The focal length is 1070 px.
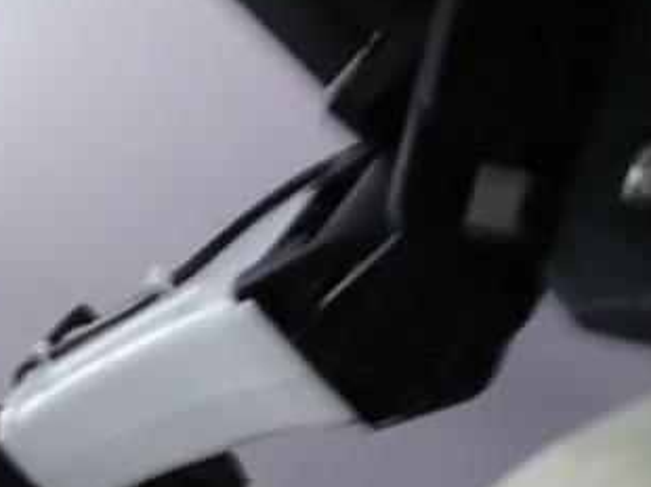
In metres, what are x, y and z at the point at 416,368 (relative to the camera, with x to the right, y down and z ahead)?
(0.022, 0.030, 0.260)

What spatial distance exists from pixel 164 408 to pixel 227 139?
1.076 ft

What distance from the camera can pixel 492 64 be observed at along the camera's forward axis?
145mm

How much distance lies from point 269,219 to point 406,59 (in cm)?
10.8

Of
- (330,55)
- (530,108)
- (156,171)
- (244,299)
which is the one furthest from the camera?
(156,171)

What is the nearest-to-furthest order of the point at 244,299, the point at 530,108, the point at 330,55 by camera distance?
the point at 530,108, the point at 330,55, the point at 244,299

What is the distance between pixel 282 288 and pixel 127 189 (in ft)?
1.486

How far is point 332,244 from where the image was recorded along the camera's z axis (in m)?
0.256

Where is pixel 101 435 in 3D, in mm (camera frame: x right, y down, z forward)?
(-78, 66, 365)

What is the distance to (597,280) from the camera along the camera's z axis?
0.111 metres

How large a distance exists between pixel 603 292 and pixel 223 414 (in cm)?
22.3

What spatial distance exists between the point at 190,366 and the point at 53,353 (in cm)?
11.9

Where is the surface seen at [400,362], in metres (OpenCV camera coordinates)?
(0.018, 0.029, 0.261)

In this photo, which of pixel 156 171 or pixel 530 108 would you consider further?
pixel 156 171

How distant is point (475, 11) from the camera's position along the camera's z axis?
0.142m

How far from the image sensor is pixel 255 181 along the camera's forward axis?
25.60 inches

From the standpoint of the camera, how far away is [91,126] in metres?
0.689

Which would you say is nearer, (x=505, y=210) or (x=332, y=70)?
(x=505, y=210)

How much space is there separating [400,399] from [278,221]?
0.069 m

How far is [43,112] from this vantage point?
0.702m

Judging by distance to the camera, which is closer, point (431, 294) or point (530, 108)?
point (530, 108)

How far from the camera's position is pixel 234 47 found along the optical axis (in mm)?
602

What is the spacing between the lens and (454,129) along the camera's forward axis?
0.486 ft
